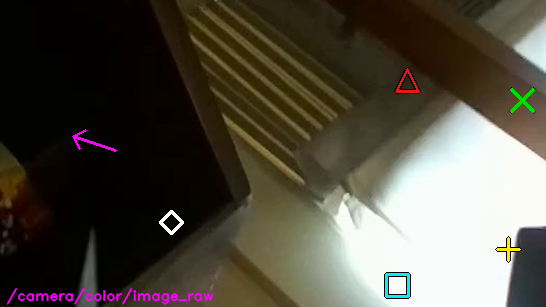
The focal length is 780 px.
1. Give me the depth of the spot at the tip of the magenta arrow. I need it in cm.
51.8
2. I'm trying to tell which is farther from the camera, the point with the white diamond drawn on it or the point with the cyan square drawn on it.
point with the cyan square drawn on it
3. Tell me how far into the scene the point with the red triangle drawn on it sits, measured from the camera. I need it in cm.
96.2
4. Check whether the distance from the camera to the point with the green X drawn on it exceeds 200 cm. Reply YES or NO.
NO
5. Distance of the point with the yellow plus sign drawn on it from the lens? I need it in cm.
86.3
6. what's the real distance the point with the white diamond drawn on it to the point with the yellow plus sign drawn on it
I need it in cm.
48.4
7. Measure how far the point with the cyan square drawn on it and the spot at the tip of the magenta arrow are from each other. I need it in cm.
44.5
